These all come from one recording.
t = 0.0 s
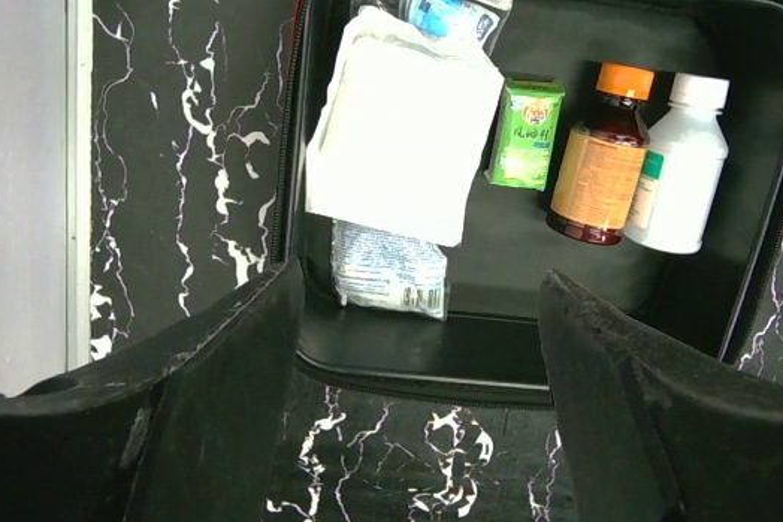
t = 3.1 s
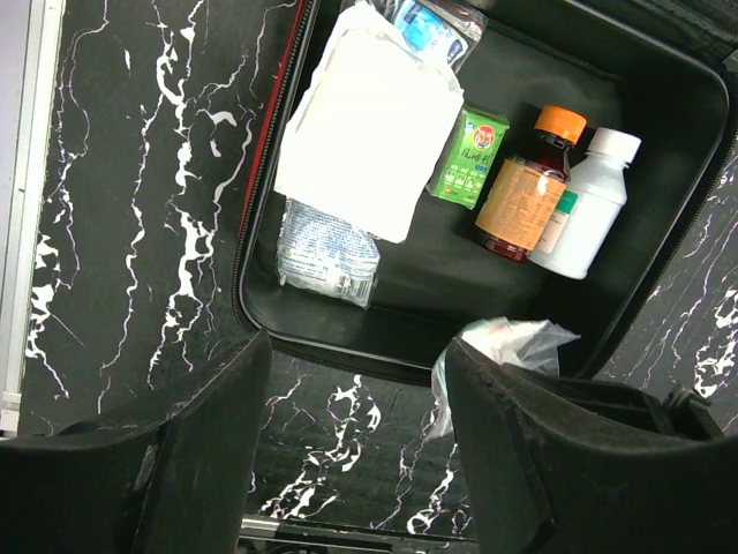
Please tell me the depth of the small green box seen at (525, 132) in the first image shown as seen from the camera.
Somewhere near 33.1 centimetres.

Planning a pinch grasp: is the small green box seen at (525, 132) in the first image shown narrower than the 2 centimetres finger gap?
nope

